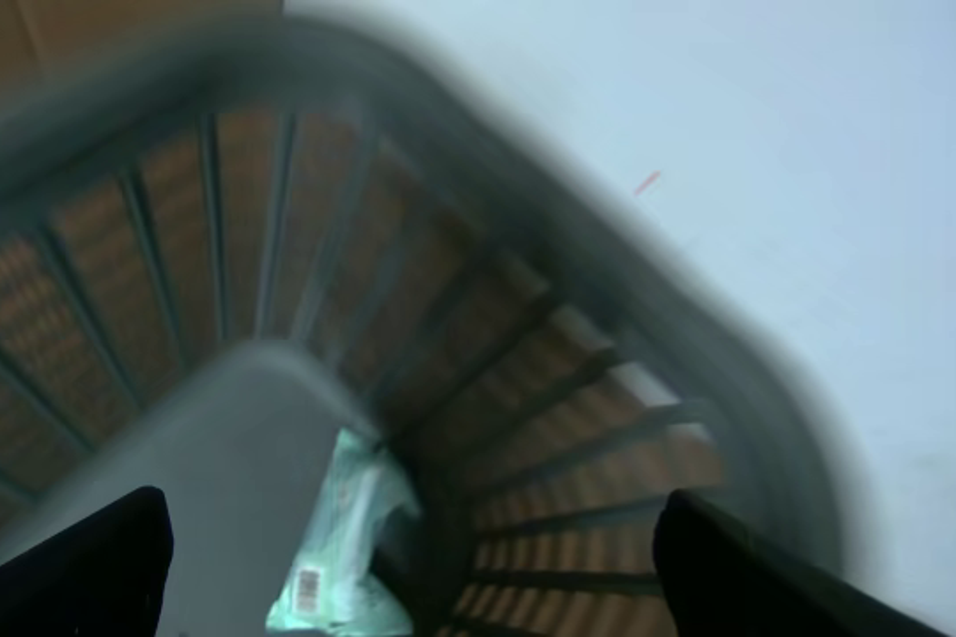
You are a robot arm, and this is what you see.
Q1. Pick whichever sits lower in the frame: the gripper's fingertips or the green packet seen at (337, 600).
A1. the green packet seen at (337, 600)

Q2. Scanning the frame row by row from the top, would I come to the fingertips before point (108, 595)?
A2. yes

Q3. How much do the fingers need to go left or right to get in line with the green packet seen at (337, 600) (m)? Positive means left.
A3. 0.044

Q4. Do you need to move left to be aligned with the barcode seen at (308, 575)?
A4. yes

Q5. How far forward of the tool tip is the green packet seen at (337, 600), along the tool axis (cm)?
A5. 16.5

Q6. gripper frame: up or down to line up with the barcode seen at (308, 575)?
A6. down

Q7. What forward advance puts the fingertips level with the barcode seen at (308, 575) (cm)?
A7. 17.8

